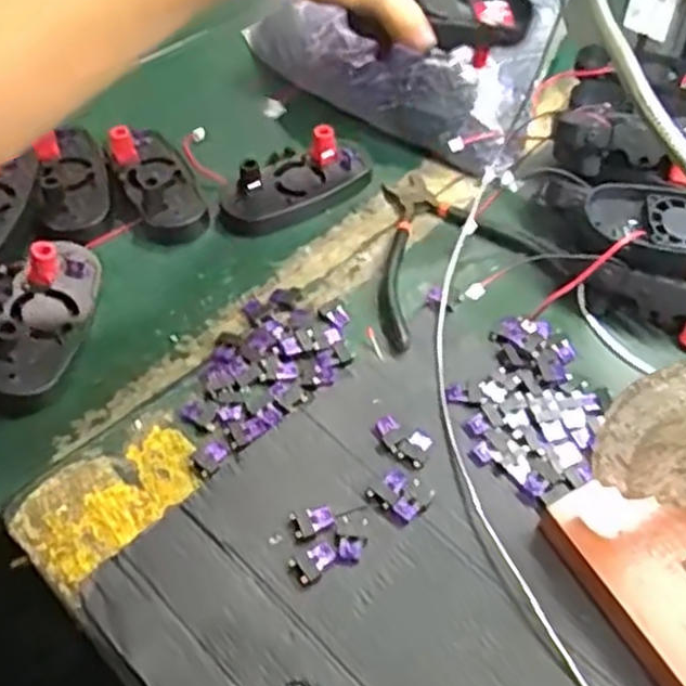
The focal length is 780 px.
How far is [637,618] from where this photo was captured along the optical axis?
1.157 ft

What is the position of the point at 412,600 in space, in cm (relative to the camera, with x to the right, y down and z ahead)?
(3.4, 12.4, 38.1)

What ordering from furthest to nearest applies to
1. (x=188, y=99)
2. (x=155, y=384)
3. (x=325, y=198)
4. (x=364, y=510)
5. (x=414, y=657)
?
(x=188, y=99) → (x=325, y=198) → (x=155, y=384) → (x=364, y=510) → (x=414, y=657)

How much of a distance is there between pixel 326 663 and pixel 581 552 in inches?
5.20

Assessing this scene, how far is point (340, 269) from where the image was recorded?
517 mm

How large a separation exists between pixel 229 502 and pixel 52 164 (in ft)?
0.950

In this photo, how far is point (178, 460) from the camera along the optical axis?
1.422ft

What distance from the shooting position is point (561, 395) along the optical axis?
0.445m

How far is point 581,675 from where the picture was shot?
36.1 cm

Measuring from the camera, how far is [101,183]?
1.800ft

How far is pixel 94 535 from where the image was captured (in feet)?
1.339

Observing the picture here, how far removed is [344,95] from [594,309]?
0.244m

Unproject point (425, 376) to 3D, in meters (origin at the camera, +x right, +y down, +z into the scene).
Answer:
(0.048, 0.020, 0.458)

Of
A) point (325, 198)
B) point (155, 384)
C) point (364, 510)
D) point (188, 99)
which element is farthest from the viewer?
point (188, 99)

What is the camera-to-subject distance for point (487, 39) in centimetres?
47.0

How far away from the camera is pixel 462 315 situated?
485 mm

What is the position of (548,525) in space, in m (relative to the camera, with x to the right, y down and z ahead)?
(0.104, 0.092, 0.394)

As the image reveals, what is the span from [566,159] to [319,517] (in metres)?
0.294

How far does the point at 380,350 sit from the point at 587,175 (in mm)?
192

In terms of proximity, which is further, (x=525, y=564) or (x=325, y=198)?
(x=325, y=198)

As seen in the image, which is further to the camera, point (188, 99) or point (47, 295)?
point (188, 99)

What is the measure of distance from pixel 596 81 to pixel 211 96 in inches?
12.05

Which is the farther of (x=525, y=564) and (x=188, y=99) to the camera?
(x=188, y=99)
